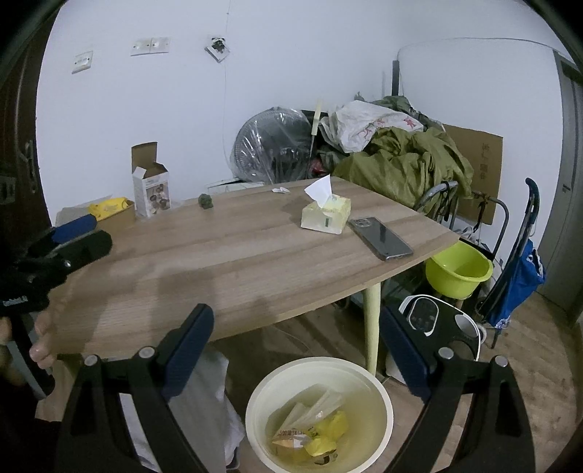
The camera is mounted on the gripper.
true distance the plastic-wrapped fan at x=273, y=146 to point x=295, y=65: 550 mm
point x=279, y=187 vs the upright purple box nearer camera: upright purple box not visible
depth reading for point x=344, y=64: 1114 mm
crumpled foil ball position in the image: no crumpled foil ball visible
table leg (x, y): x=372, y=328
